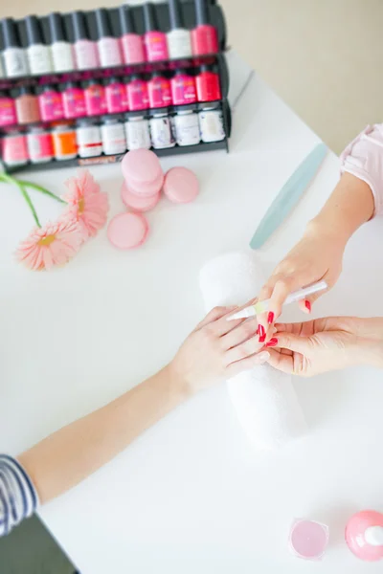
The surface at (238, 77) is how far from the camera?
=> 120.7 cm
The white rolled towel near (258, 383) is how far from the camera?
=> 105.2 cm
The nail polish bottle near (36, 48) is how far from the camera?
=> 102.8 cm
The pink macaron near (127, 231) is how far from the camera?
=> 116.0 cm
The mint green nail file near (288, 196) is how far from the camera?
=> 116.2 cm
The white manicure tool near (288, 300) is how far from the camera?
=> 102.4 cm
